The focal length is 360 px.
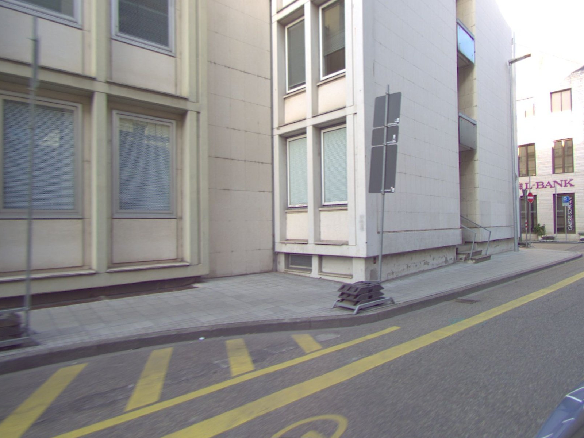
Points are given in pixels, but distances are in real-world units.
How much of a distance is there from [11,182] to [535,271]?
45.1 feet

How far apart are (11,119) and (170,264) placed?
394cm

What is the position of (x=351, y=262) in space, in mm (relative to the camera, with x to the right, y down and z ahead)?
(1464, 1025, 8977)

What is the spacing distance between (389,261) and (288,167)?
3.80 metres

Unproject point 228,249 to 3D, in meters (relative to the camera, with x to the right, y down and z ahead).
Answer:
(-1.69, 0.78, 9.56)

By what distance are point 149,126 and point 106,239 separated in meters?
2.65

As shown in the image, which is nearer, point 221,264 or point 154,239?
point 154,239

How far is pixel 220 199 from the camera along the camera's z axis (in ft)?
31.0

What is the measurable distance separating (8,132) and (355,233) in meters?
7.19

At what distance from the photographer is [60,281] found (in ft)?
21.9

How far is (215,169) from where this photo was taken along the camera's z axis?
30.8ft

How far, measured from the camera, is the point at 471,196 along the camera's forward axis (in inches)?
558

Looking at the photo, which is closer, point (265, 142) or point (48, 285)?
point (48, 285)

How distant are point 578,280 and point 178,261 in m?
10.0

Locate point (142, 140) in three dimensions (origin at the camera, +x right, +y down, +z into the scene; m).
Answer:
(-3.38, -1.70, 8.10)

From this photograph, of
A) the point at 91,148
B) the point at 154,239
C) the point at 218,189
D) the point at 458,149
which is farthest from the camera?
the point at 458,149

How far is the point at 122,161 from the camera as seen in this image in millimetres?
7757

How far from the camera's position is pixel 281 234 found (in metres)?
10.4

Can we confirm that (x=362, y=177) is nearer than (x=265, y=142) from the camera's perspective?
Yes

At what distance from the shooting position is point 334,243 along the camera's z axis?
8.95 m

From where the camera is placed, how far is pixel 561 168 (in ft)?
107

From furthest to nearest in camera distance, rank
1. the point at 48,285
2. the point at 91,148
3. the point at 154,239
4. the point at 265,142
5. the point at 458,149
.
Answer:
1. the point at 458,149
2. the point at 265,142
3. the point at 154,239
4. the point at 91,148
5. the point at 48,285

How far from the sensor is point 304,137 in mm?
10128
